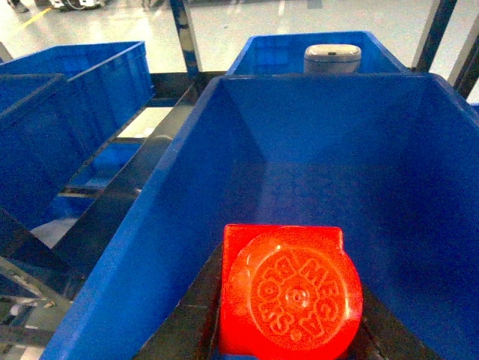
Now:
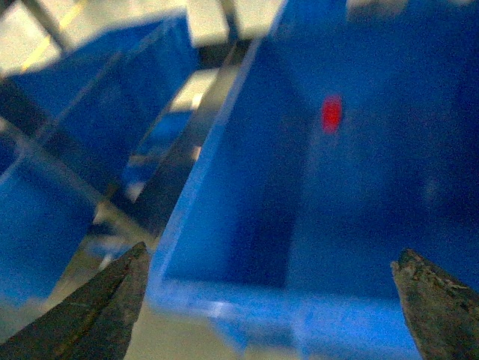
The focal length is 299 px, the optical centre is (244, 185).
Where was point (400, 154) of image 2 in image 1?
[350, 213]
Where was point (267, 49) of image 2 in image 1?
[223, 93]
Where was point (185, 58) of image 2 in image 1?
[138, 87]
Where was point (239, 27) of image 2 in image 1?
[198, 66]
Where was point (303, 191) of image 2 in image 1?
hidden
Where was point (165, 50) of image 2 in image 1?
[116, 78]
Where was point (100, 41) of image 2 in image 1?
[44, 58]
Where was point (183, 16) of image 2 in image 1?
[140, 47]
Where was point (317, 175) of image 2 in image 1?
hidden
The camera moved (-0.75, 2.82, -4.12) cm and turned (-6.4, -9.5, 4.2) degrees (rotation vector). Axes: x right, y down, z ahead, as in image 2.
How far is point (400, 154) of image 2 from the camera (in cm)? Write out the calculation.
Same point in image 1: (350, 213)
Lens distortion: small
Without the rotation = (350, 213) rotated by (6.4, 9.5, -4.2) degrees = (410, 170)
Parallax in y = 170 - 154 = 16 px
Pixels from centre = 170 - 185 = -15 px
Depth = (focal length · move down - pixels from centre · move ahead) / parallax = (299 · 2.82 - (-15) · (-4.12)) / 16 = (843.18 - 61.8) / 16 = 781.38 / 16 = 48.8 cm
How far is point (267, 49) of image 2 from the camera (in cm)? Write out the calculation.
Same point in image 1: (223, 93)
Lens distortion: small
Without the rotation = (223, 93) rotated by (6.4, 9.5, -4.2) degrees = (265, 55)
Parallax in y = 55 - 49 = 6 px, too small to triangulate
Estimated depth ≈ 52.3 cm
